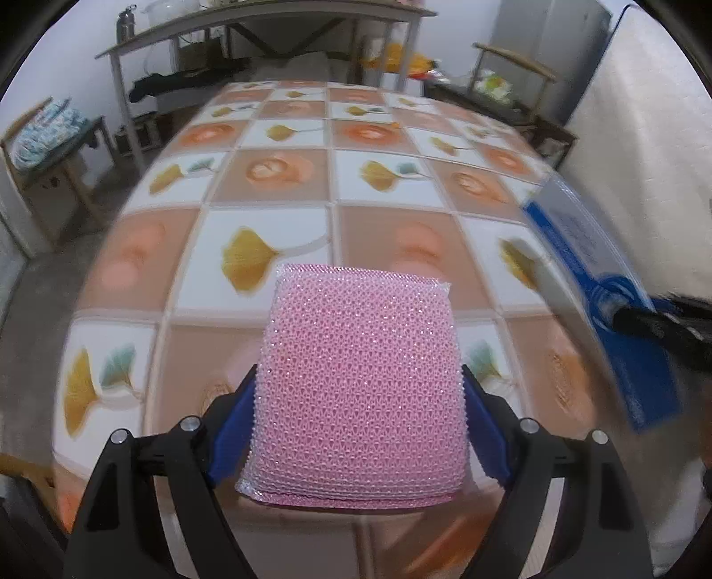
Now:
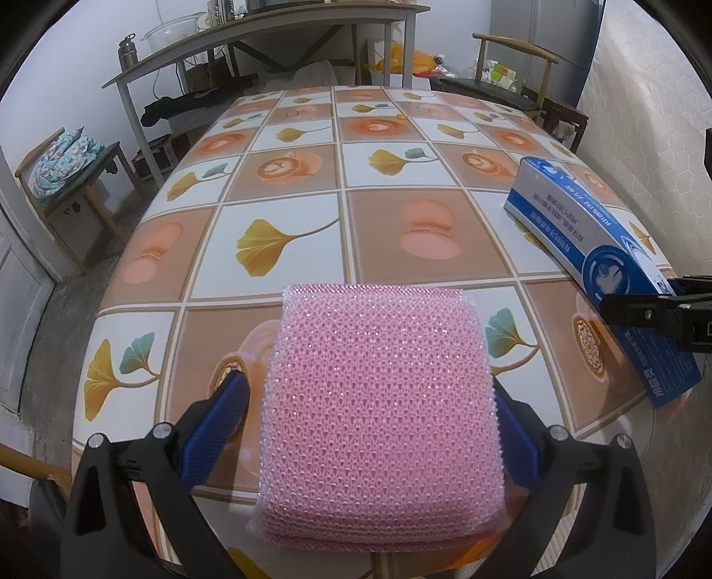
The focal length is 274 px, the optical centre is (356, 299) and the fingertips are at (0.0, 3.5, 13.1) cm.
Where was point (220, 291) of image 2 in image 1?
[204, 304]
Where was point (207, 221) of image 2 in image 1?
[190, 224]
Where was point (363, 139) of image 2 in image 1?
[356, 147]
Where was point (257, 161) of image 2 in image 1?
[246, 160]
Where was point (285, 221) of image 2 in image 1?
[271, 233]
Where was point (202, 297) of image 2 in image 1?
[185, 308]
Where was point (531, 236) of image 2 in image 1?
[516, 269]
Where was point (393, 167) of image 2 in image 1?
[384, 182]
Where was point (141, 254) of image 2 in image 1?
[121, 256]
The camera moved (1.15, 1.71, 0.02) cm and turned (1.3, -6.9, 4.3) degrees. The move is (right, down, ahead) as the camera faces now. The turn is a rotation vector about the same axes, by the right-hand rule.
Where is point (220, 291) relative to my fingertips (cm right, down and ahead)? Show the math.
In image 1: (204, 304)
Lens distortion: too large to triangulate
Depth by eye ≈ 14.2 cm
Right of the camera ≈ -7.7 cm
Down from the camera ≈ -0.5 cm
From the fingertips = (right, down, depth) − fingertips = (-7.7, -0.5, 14.2) − (0.0, 3.5, 13.1) = (-7.7, -4.0, 1.1) cm
Between the fingers? no
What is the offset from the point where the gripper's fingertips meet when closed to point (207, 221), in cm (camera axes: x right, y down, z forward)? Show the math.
In image 1: (190, 224)
Lens distortion: significant, but it mostly cancels in the depth
Corrected for the turn = (190, 224) rotated by (-1.3, 6.9, -4.3) degrees = (228, 246)
Shift in y = 246 − 221 = 25 px
Pixels from centre = 246 − 299 = -53 px
Depth = (focal length × move down − pixels from centre × move ahead) ÷ shift = (274 × 1.71 − (-53) × 0.02) ÷ 25 = (468.54 − (-1.06)) ÷ 25 = 469.6 ÷ 25 = 18.8 cm
Right of the camera ≈ -11.8 cm
Down from the camera ≈ -6.2 cm
From the fingertips = (right, down, depth) − fingertips = (-11.8, -6.2, 18.8) − (0.0, 3.5, 13.1) = (-11.8, -9.7, 5.7) cm
Between the fingers? no
